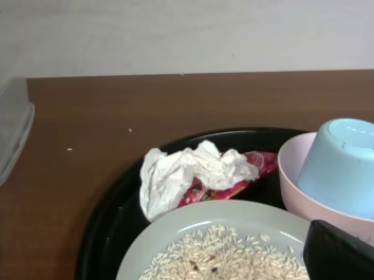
<question>After a 90 millimetres push forward along its pointing axis, is the end effector still shy of the crumpled tissue at (188,173)?</question>
<answer>yes</answer>
<question>Please say distance from gripper finger tip until the pale blue cup at (347,166).</question>
<answer>Right now, the pale blue cup at (347,166) is 242 millimetres from the gripper tips.</answer>
<question>How far ahead of your fingertips is the rice-covered plate at (246,212), counting only the way the gripper faces?</question>
<answer>The along-axis distance from the fingertips to the rice-covered plate at (246,212) works out to 168 millimetres.</answer>
<question>Would a move to the left bring the gripper in line with the rice-covered plate at (246,212)?</question>
<answer>no</answer>
<question>The crumpled tissue at (188,173) sits on which side of the fingers, left or right?</question>
<answer>To center on the crumpled tissue at (188,173), the arm must translate right.</answer>
